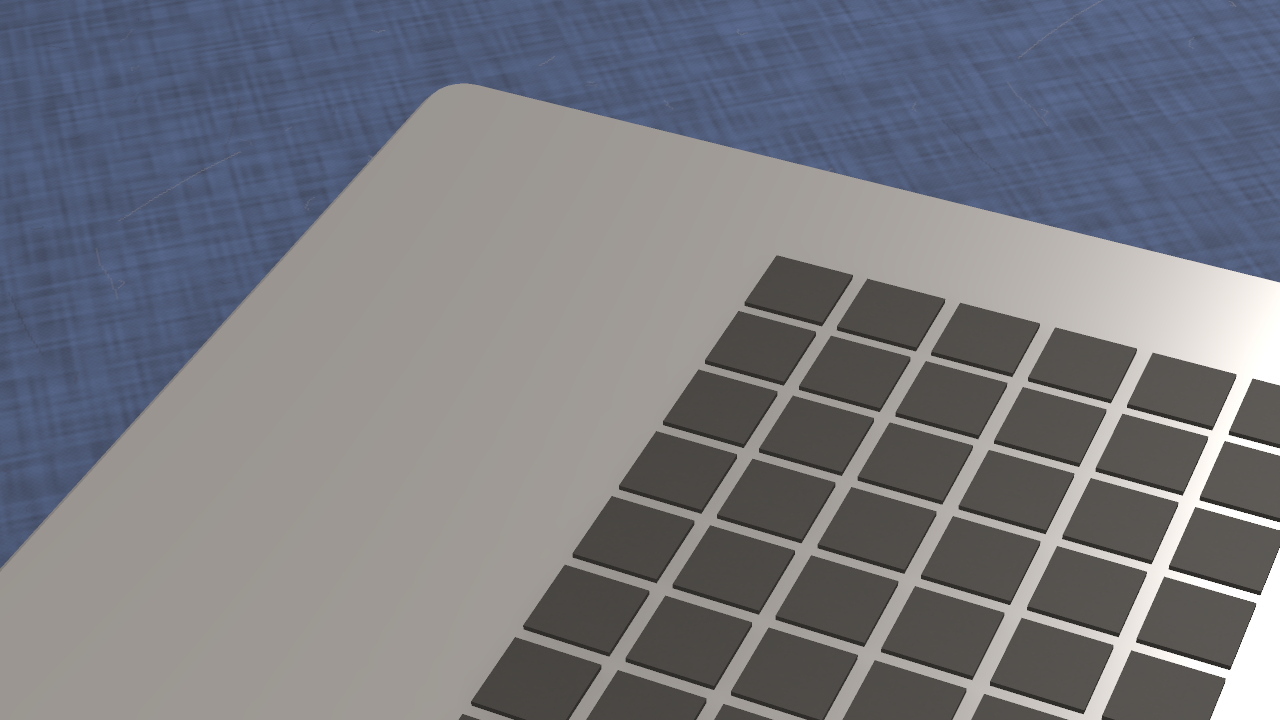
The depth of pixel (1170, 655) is 45cm.
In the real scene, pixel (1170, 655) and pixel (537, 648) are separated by 10cm, point to point.
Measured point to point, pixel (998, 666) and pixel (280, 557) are 13cm apart.
